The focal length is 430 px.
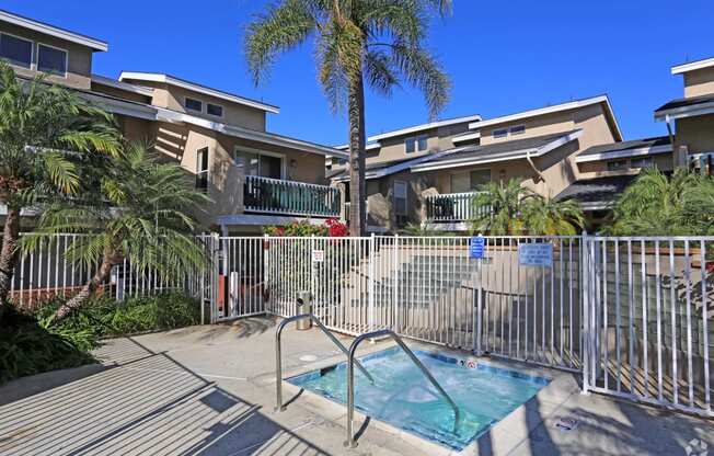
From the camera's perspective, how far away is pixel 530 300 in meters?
7.87

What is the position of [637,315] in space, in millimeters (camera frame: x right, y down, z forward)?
(4130, 1280, 6293)

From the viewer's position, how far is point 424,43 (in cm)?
1311

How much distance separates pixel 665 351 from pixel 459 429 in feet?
10.4

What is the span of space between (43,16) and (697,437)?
1971 centimetres

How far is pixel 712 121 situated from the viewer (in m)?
13.4

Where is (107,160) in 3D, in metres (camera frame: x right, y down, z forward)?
(-4.19, -1.13, 7.19)

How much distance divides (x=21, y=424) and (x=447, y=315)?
6575 mm

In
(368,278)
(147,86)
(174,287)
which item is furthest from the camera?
(147,86)

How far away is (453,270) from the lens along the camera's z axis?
7.96 m

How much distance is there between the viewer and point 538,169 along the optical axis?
17.5 m

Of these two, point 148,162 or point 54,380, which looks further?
point 148,162

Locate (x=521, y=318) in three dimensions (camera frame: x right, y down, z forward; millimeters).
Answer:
(3159, 1732, 8203)

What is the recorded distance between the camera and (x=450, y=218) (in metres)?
19.0

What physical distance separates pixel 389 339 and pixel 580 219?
7.53 meters

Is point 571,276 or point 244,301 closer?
point 571,276

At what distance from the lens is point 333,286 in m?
9.43

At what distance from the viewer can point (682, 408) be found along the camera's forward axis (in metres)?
4.55

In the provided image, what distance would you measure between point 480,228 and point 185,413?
10.5 metres

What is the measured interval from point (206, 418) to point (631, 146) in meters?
20.5

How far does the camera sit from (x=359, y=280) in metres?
8.90

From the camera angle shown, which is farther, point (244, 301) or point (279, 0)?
point (279, 0)

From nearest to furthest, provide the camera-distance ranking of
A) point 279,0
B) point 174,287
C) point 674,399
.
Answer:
point 674,399
point 174,287
point 279,0
